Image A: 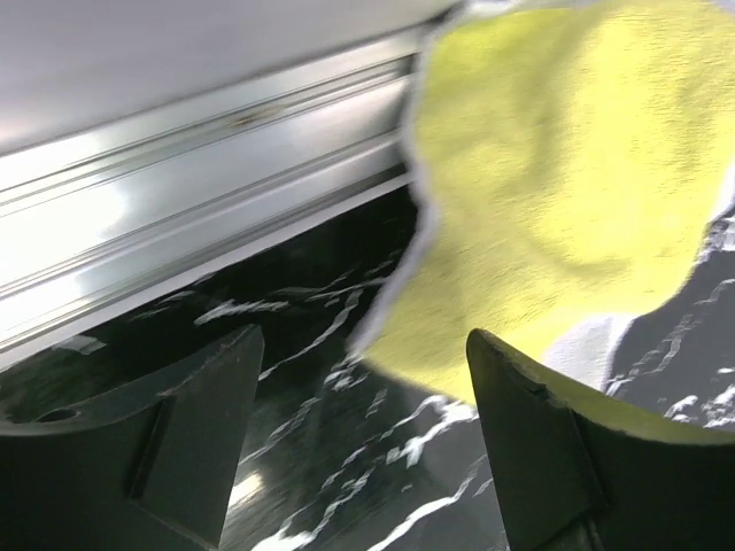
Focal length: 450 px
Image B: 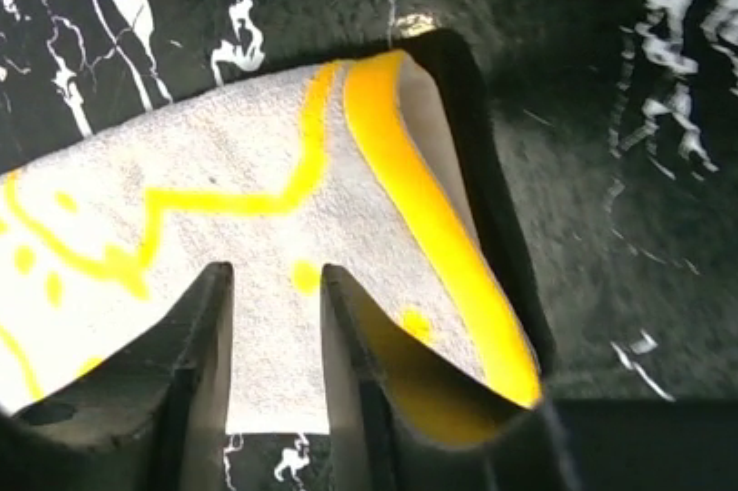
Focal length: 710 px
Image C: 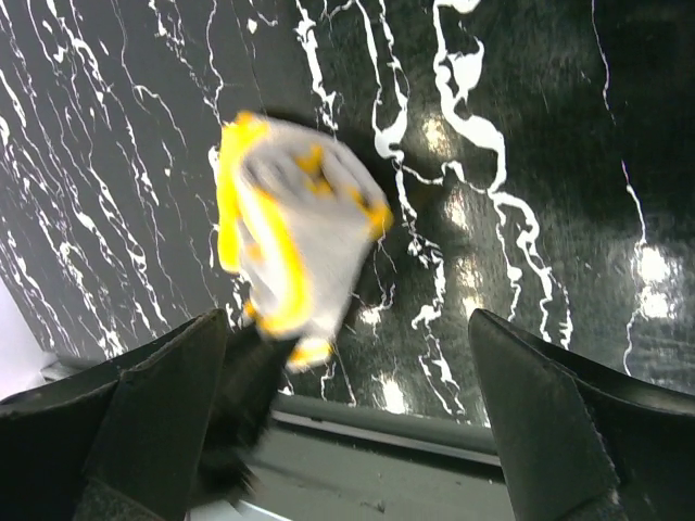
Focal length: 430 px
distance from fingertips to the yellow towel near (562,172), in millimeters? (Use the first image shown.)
About 91 mm.
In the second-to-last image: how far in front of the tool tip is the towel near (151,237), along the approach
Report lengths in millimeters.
About 69 mm.
